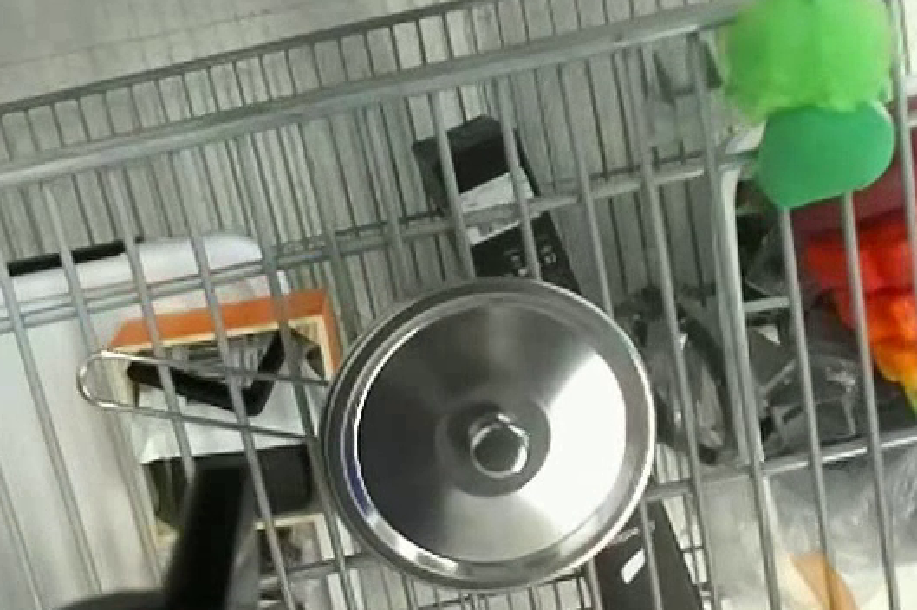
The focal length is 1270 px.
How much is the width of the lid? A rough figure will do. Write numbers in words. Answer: ten centimetres
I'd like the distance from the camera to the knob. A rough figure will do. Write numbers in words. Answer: thirty-eight centimetres
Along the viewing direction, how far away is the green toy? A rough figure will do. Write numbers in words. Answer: thirty-five centimetres
